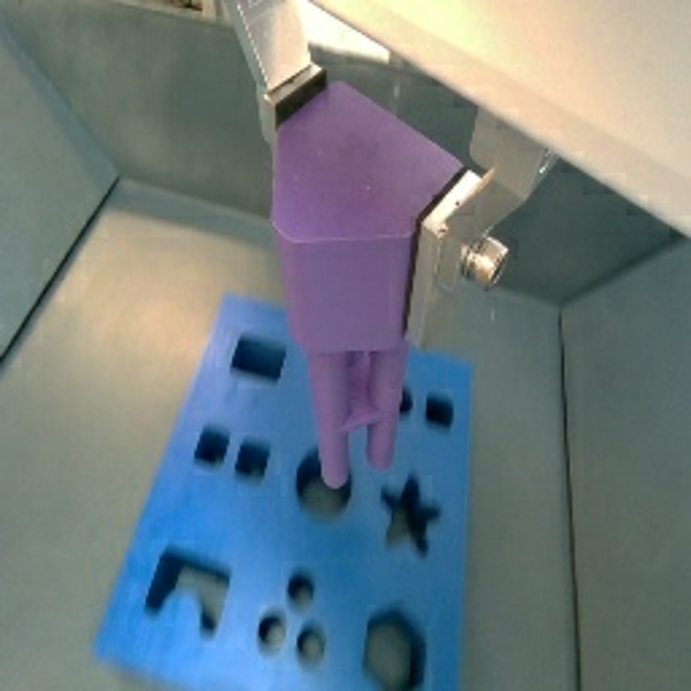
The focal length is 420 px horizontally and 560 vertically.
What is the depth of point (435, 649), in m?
0.272
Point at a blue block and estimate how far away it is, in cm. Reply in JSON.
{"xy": [241, 573], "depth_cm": 28.4}
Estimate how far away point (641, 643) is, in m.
0.288
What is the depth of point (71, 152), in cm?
47.4
